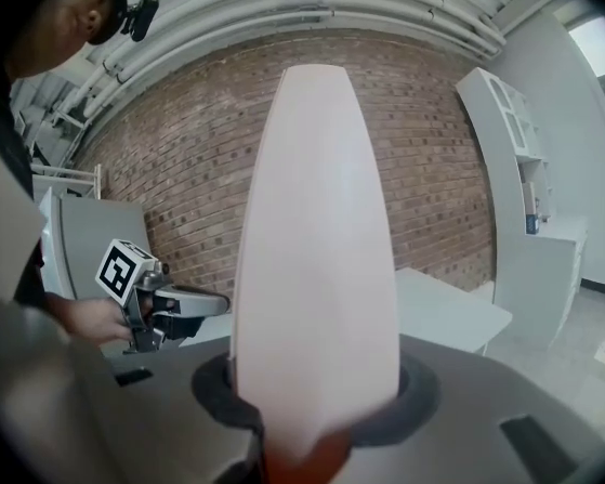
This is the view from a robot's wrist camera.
Q1. Guess how far pixel (426, 159) is from the lens.
A. 0.755 m B. 1.356 m C. 2.436 m D. 0.421 m
A1. A

Q2. Guess how far pixel (370, 135) is from the lens.
A. 1.612 m B. 0.755 m C. 3.439 m
A2. B

Q3. Guess how far pixel (371, 130) is from the lens.
A. 1.483 m B. 1.056 m C. 0.752 m
A3. C

Q4. Guess how far pixel (447, 129) is from the lens.
A. 1.432 m B. 0.725 m
A4. B

Q5. Guess how far pixel (276, 227) is from the lens.
A. 0.149 m B. 0.074 m
A5. B

Q6. Guess how far pixel (445, 182) is from the lens.
A. 0.763 m B. 0.306 m C. 0.194 m D. 0.483 m
A6. A

Q7. How far into the scene is pixel (224, 284), counting from the camera?
A. 0.489 m B. 0.840 m
A7. B

Q8. Distance, pixel (445, 182) to pixel (426, 159)?
A. 0.761 m B. 0.377 m C. 0.187 m
A8. C

